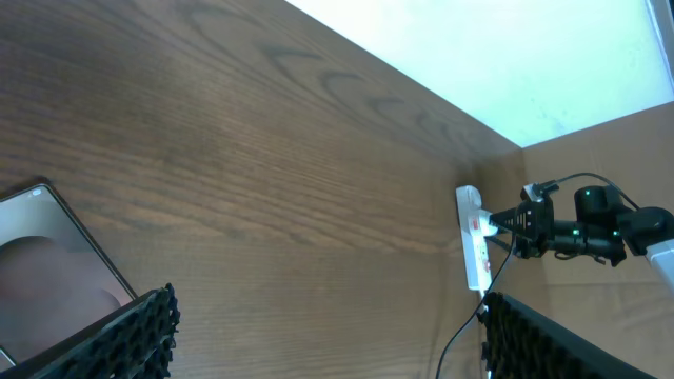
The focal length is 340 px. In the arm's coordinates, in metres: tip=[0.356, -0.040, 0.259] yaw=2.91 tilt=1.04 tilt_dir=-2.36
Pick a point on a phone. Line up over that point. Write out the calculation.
Phone: at (64, 287)
Going straight down, the gripper lands at: (119, 312)
Offset right in the picture ≈ -0.041 m
Offset up in the picture ≈ 0.016 m
Picture right, in the arm's axes = (cos(yaw), sin(yaw)) = (cos(2.91), sin(2.91)) = (-0.973, 0.230)
Picture up, in the arm's axes = (-sin(yaw), cos(yaw)) = (-0.230, -0.973)
Move = offset right * picture right + offset up * picture up = -0.041 * (-0.973, 0.230) + 0.016 * (-0.230, -0.973) = (0.036, -0.025) m
New position = tip + move = (0.356, -0.040) + (0.036, -0.025) = (0.392, -0.065) m
Length of the move = sqrt(0.036^2 + (-0.025)^2) = 0.044 m
Lined up before moving (within 0.02 m)? 0.044 >= 0.02, so no
